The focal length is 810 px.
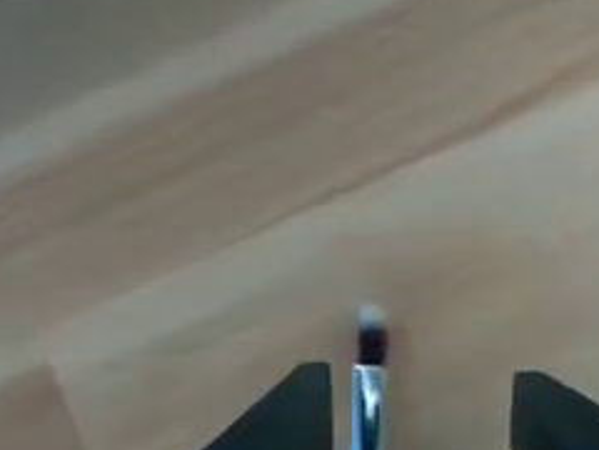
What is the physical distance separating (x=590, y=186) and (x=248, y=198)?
4.8 cm

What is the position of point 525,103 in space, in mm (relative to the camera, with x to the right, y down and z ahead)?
(32, -17, 113)

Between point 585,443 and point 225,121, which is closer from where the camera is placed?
point 585,443

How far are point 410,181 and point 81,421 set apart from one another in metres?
0.059

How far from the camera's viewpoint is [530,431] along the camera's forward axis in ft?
0.298

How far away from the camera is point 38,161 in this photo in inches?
4.83

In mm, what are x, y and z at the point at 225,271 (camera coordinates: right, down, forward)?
(-10, 7, 117)

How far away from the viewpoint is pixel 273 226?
11.7 cm

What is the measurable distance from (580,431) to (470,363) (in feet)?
0.096

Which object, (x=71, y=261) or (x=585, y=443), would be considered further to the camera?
(x=71, y=261)

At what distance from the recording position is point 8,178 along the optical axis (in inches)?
4.85

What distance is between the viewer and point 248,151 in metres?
0.118

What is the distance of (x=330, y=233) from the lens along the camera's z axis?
0.115 m

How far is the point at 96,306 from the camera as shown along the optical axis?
119 millimetres

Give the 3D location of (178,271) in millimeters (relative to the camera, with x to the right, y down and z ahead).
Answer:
(-17, 7, 118)

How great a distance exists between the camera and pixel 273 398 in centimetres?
9.3

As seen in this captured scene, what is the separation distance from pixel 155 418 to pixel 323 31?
61 millimetres

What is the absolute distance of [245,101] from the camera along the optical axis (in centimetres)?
11.9

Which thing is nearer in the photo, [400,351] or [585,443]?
[585,443]
